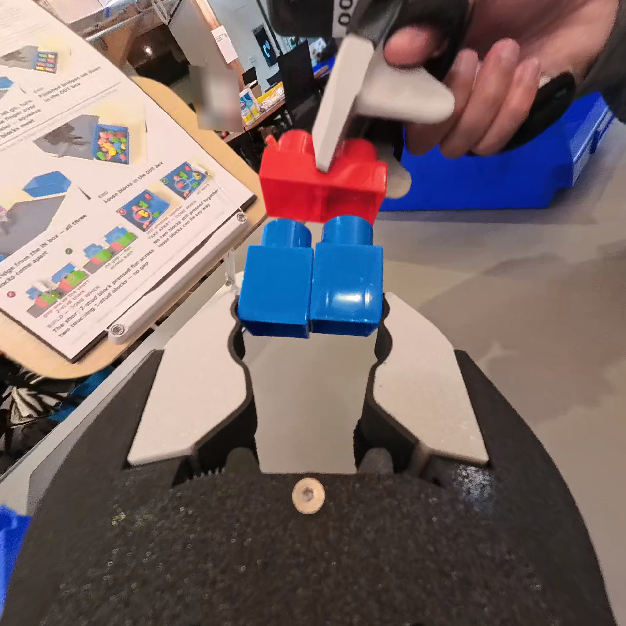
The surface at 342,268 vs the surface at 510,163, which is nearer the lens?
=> The surface at 342,268
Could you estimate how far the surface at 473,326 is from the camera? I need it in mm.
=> 238 millimeters
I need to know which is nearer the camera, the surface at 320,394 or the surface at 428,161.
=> The surface at 320,394
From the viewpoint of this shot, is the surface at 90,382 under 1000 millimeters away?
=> Nope
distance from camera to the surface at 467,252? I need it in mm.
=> 298 millimeters
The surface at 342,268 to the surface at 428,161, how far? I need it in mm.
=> 293 millimeters
